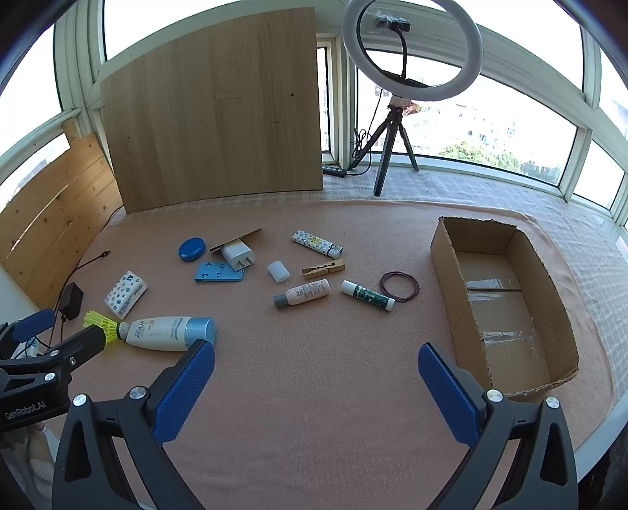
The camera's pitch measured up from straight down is 45 deg.
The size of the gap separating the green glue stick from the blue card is 141 mm.
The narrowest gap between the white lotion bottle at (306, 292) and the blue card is 70 mm.
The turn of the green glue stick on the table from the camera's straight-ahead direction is 56 deg.
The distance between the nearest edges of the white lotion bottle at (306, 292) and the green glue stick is 18 mm.
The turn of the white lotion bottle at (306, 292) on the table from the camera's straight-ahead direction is 76 deg.
